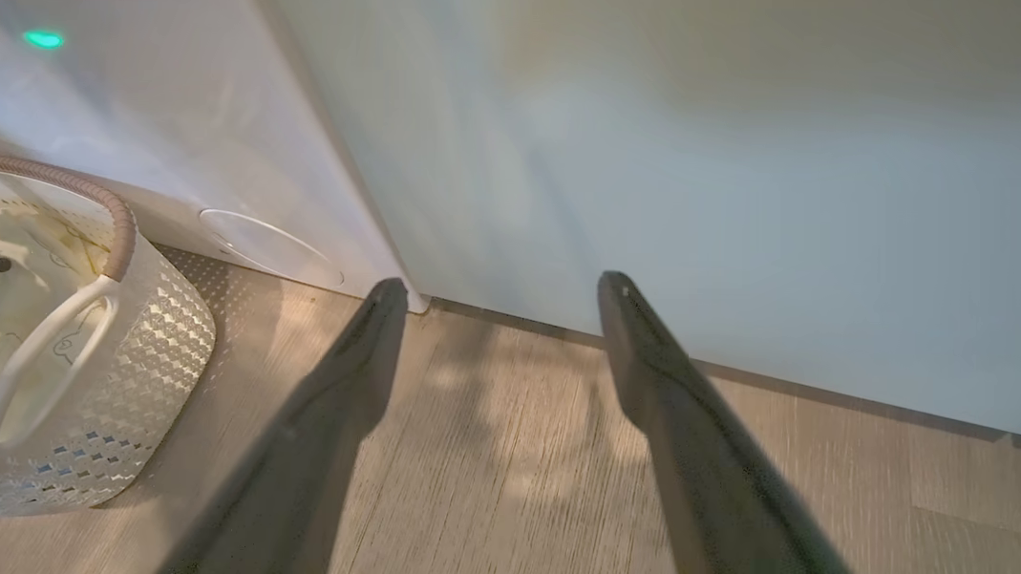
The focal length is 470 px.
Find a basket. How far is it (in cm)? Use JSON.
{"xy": [153, 335], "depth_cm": 32.1}
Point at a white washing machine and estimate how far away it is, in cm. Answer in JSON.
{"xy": [134, 78], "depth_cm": 19.8}
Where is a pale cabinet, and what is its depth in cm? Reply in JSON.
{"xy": [754, 126], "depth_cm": 13.5}
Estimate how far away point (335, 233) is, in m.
0.281
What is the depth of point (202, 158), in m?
0.245
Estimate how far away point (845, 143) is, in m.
0.131
